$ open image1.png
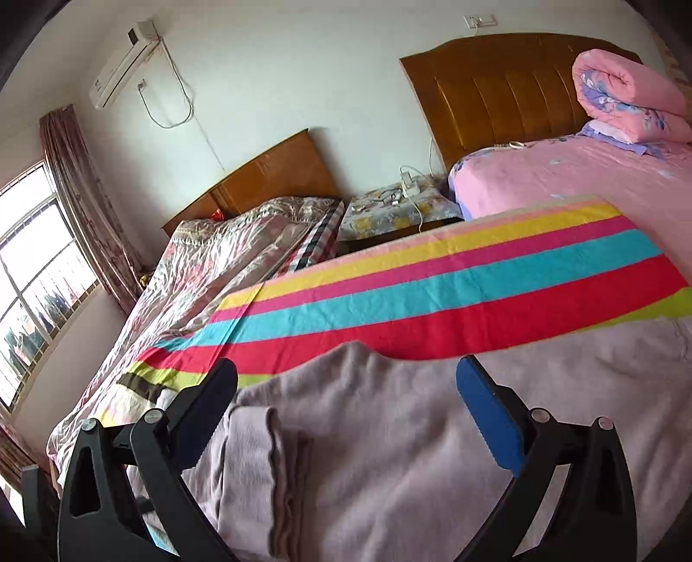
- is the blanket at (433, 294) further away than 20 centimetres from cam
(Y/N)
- Y
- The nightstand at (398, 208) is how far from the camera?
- 112.3 centimetres
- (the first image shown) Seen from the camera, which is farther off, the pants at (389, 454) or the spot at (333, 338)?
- the spot at (333, 338)
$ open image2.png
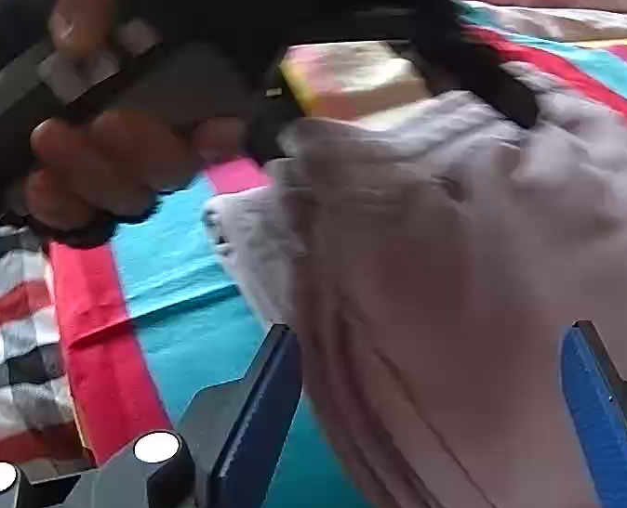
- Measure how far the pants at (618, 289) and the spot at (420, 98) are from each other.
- 24.3 centimetres
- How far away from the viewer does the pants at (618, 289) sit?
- 19.1 centimetres
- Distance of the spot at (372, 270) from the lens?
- 21.6 centimetres
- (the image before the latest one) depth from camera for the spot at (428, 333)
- 27.3 centimetres
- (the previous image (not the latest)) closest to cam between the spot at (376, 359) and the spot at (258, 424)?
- the spot at (258, 424)
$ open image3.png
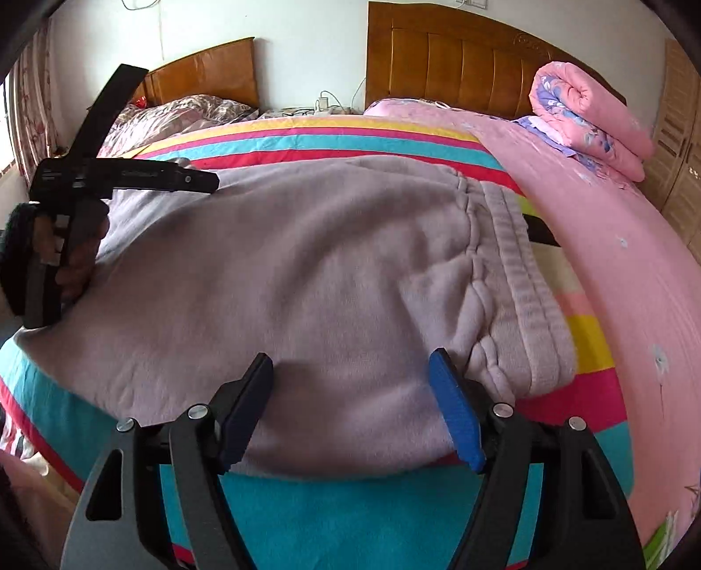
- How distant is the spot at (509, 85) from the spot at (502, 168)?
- 126.4 centimetres
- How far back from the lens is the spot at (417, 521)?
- 8.3 centimetres
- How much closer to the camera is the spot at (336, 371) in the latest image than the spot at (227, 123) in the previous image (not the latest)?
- 6.4 centimetres
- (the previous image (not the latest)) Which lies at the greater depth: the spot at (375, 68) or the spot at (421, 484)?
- the spot at (375, 68)
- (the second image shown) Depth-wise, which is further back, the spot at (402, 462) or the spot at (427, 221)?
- the spot at (427, 221)
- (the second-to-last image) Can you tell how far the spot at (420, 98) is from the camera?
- 39.6 centimetres
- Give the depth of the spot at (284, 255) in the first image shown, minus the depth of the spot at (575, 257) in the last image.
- 79.6 centimetres
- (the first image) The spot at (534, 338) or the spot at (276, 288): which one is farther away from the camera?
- the spot at (276, 288)
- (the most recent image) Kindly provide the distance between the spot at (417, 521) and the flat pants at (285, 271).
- 14.0 centimetres
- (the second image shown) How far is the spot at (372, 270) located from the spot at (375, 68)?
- 24.2 centimetres
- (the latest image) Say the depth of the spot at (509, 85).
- 96.6 centimetres
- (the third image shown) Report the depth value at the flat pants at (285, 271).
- 14.3 centimetres
